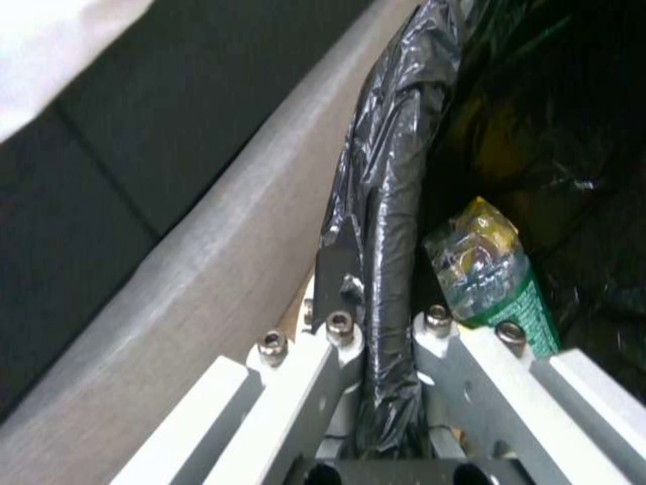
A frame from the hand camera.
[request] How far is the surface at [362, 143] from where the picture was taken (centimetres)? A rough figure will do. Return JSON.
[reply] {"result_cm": 13}
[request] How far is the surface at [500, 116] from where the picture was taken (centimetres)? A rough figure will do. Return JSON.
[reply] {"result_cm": 18}
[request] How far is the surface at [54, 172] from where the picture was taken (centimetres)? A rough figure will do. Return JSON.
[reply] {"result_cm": 22}
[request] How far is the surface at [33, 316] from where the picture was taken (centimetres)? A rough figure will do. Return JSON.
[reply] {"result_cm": 23}
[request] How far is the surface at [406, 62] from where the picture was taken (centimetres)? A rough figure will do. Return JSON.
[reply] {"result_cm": 11}
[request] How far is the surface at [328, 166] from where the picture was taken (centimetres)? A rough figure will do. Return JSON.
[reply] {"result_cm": 42}
